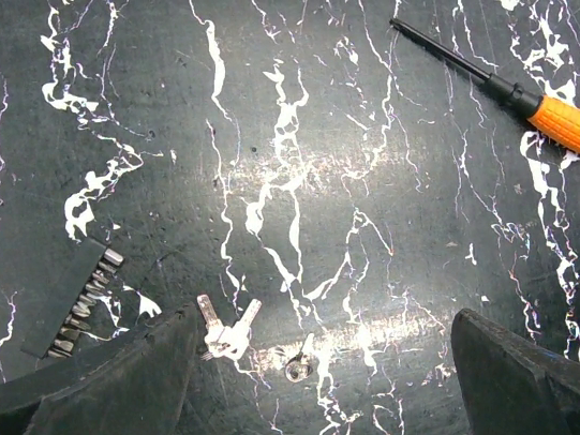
- Keeping the orange-handled screwdriver at (563, 122) still, would the gripper need to go left to be in line with it?
- no
- Does a 0.091 m forward stroke of the gripper leave the fingertips short of the orange-handled screwdriver at (563, 122)?
- yes
